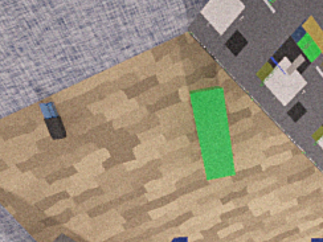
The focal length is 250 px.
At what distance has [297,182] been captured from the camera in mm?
294

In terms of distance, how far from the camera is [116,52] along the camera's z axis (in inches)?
11.55

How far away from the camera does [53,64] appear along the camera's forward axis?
0.991 ft

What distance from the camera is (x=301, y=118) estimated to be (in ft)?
0.851

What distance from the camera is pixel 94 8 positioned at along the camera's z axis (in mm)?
289

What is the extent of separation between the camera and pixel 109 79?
0.976 ft

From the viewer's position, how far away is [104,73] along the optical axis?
29.7 centimetres

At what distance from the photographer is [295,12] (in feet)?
0.803
